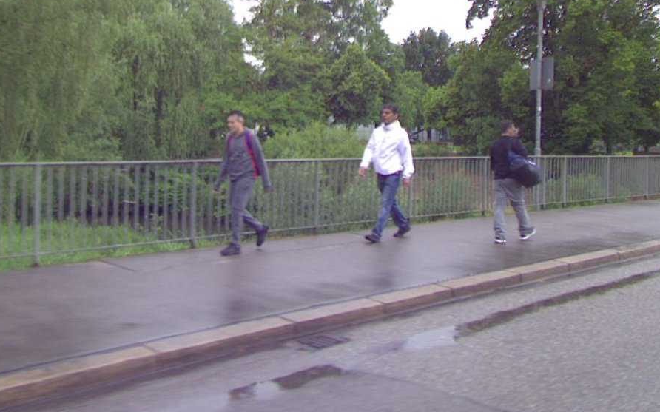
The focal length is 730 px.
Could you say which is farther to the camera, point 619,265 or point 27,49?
point 27,49

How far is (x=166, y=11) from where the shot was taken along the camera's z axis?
59.1 meters

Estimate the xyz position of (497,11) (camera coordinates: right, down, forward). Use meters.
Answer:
(10.85, -12.22, 47.99)

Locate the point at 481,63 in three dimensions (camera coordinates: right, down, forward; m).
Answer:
(10.90, -10.04, 53.71)

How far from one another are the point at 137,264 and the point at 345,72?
42496 millimetres

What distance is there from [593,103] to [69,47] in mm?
34702

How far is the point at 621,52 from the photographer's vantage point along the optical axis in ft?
144

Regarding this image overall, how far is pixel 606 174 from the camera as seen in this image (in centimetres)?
1615

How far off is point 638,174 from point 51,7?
14806mm

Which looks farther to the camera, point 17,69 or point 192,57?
point 192,57

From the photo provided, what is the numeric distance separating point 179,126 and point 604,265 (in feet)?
170

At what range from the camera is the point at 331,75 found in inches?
2531

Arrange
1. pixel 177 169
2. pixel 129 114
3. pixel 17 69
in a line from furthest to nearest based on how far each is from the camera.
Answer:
pixel 129 114, pixel 17 69, pixel 177 169

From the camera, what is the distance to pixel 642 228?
11833 millimetres

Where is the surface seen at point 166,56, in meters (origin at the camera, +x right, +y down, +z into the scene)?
(-13.58, -11.88, 58.98)

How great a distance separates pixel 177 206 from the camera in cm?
839

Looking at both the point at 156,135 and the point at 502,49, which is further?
the point at 156,135

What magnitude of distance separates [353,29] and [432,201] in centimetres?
6864

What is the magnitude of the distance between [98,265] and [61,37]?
709 cm

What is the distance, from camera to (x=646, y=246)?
33.2ft

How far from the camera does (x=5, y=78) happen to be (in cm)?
1828

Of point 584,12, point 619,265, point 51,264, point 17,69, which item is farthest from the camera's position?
point 584,12

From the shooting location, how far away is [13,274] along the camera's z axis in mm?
21978
